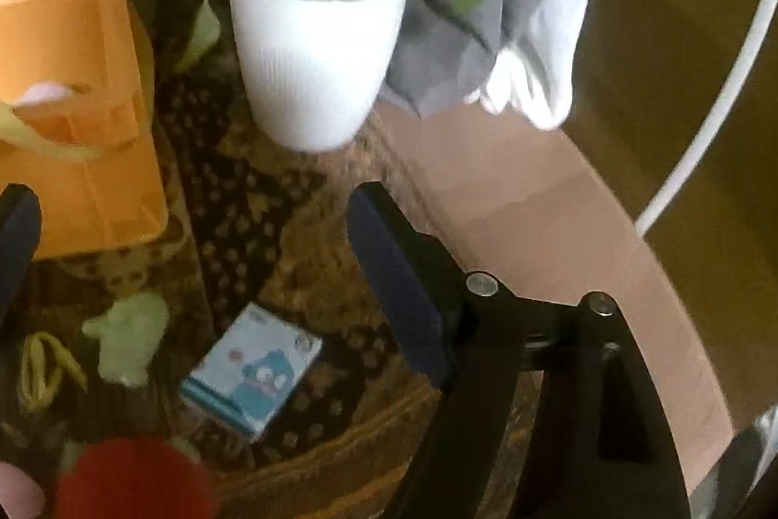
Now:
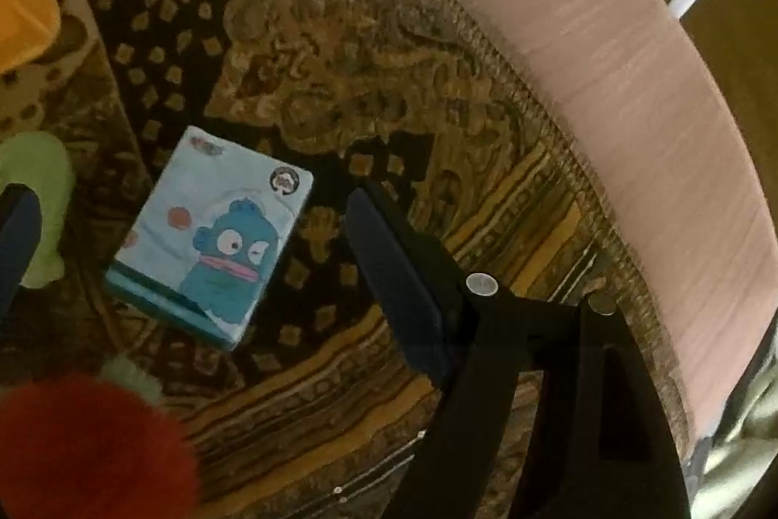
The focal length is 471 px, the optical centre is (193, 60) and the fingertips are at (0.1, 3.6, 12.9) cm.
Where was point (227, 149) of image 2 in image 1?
[270, 320]
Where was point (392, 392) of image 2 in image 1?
[353, 487]
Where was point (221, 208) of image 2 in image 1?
[262, 354]
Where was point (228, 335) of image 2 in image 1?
[253, 428]
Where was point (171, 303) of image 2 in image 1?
[221, 404]
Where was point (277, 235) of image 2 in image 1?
[293, 374]
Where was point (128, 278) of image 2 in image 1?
[197, 386]
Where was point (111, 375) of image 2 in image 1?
[167, 443]
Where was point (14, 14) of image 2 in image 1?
[138, 208]
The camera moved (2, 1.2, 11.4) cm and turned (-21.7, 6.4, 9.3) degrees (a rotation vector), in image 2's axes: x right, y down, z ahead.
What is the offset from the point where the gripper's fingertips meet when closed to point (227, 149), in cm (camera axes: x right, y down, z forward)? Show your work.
In image 1: (270, 320)
Lens distortion: too large to triangulate
Depth ~ 17.3 cm
Right of the camera = (x - centre x) * depth / focal length = (227 - 193) * 17.3 / 471 = 1.2 cm
Down from the camera = (y - centre y) * depth / focal length = (149 - 60) * 17.3 / 471 = 3.3 cm
From the fingertips = (right, down, depth) - fingertips = (1.2, 3.3, 17.3) - (0.1, 3.6, 12.9) = (1.1, -0.3, 4.4) cm
If I closed now, would that point be between the fingertips? no
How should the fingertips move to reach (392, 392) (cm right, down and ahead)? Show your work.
In image 1: (353, 487)
Lens distortion: too large to triangulate
Depth ~ 13.8 cm
Right of the camera ~ 7.7 cm
Down from the camera ~ 13.0 cm
From the fingertips = (right, down, depth) - fingertips = (7.7, 13.0, 13.8) - (0.1, 3.6, 12.9) = (7.6, 9.4, 0.9) cm
If I closed now, would that point be between the fingertips? no
